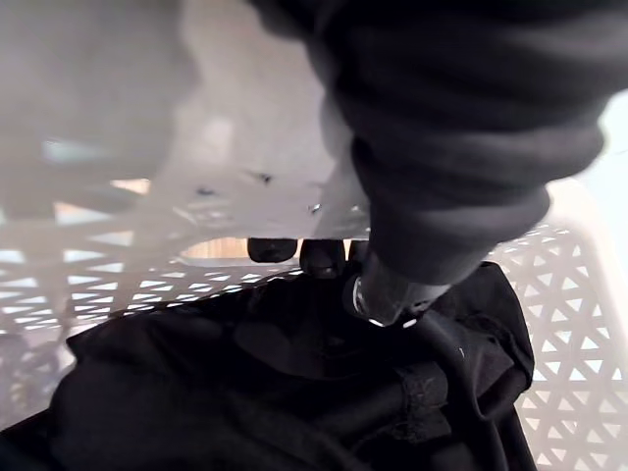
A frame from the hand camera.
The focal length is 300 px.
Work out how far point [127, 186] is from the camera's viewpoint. 6.1cm
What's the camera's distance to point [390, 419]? 12.3cm
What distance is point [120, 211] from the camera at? 6.7cm
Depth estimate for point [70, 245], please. 7.6cm
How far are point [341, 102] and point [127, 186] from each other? 4.6cm
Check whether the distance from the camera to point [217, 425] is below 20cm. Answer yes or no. yes
